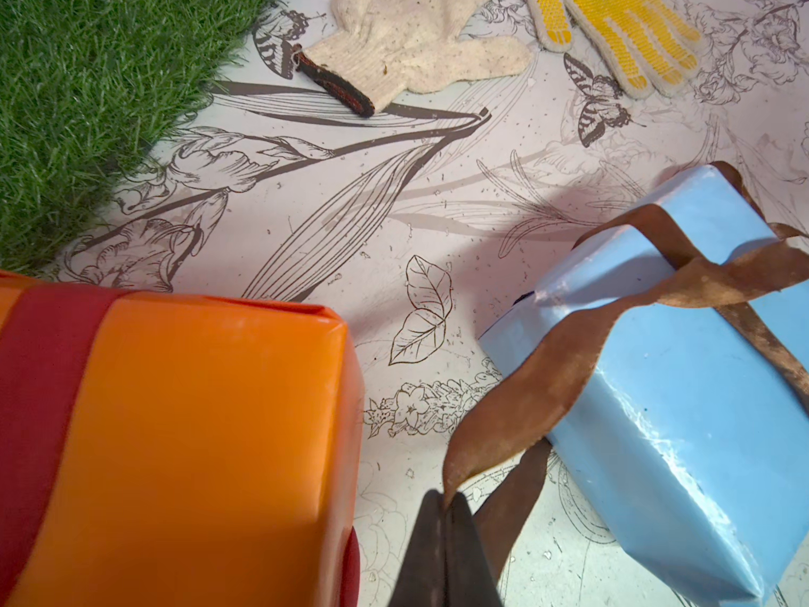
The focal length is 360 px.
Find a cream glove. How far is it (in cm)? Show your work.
Pixel: (395, 51)
Edges: (299, 55), (531, 55)
Size in the image = 531 - 299 = 232 px
True size ≈ 18.0 cm
Depth = focal length * true size / size in the image = 360 * 18.0 / 232 = 27.9 cm
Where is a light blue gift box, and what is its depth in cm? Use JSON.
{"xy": [700, 460], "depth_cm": 13.3}
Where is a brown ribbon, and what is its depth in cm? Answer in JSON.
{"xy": [693, 291], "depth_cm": 15.2}
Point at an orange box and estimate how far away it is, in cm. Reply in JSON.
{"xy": [156, 422], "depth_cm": 8.0}
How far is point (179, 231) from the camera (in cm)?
20.7
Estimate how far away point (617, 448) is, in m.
0.14
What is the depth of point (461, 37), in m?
0.30
